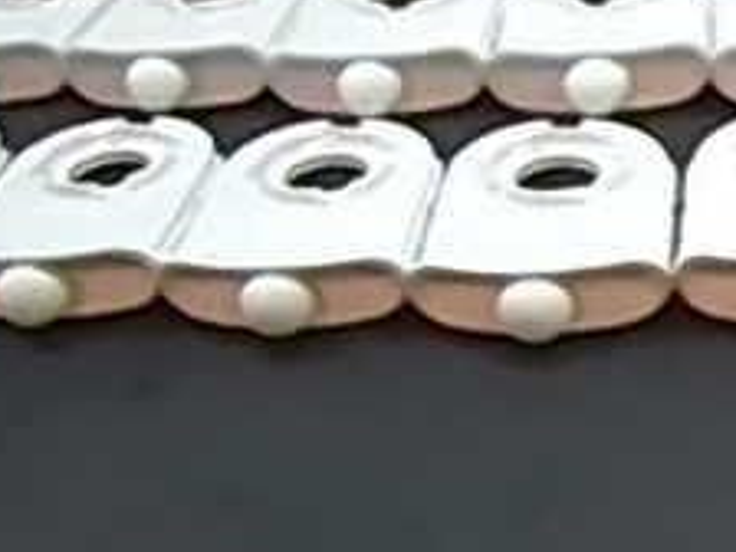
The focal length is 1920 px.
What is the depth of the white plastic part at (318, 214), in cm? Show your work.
Opposite edges: (184, 228), (425, 227)
Actual span ~ 5.9 cm
Span in pixels = sqrt((425 - 184)**2 + (228 - 227)**2) = 241 px
Depth = focal length * actual span / span in pixels = 1920 * 5.9 / 241 = 47.0 cm
